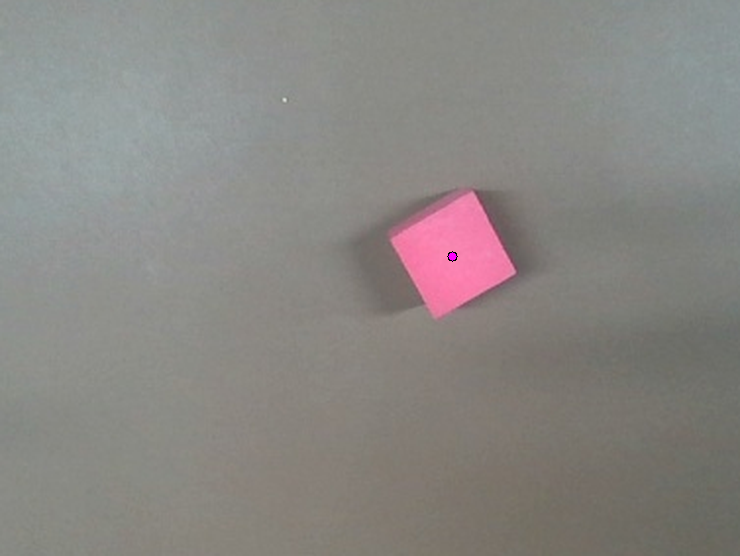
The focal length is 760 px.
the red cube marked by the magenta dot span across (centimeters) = 6.3
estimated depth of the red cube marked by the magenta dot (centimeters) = 47.2
